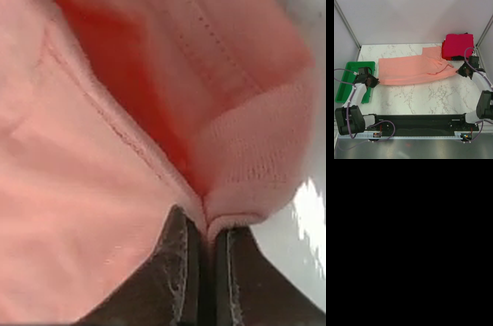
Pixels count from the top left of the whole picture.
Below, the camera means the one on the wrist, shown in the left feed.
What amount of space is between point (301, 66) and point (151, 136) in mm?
48

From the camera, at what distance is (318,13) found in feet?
0.507

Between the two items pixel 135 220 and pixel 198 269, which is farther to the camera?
pixel 135 220

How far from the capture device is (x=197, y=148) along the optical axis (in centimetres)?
16.6

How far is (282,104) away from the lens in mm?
158

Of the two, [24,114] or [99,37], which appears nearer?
[99,37]

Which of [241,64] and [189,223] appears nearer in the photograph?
[189,223]

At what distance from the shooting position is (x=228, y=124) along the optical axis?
0.532 ft

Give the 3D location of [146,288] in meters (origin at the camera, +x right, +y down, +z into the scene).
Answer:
(-0.002, 0.020, 0.094)

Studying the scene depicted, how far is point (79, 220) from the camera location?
0.666 ft

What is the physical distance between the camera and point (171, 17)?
16.7cm

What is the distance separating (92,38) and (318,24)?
0.068 meters

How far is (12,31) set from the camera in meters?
0.184

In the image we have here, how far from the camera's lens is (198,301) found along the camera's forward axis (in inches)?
3.65

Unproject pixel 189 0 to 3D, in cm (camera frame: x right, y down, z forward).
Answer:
(0.8, -4.6, 16.3)

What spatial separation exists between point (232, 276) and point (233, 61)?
0.266 feet
